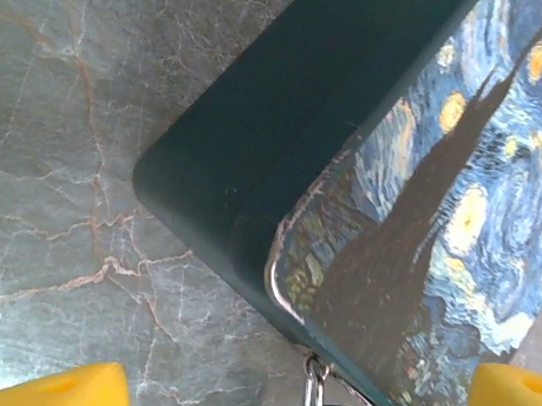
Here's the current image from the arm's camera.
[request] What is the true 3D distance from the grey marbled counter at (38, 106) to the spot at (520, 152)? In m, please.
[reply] It's about 0.149 m.
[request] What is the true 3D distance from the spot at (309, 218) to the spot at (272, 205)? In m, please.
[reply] It's about 0.009 m.
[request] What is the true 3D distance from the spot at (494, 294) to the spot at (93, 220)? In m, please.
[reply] It's about 0.146 m.
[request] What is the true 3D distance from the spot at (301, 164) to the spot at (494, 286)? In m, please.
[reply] It's about 0.109 m.
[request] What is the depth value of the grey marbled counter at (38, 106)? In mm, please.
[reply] I'd estimate 128 mm.
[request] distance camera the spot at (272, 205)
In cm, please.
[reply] Close to 10.1 cm.
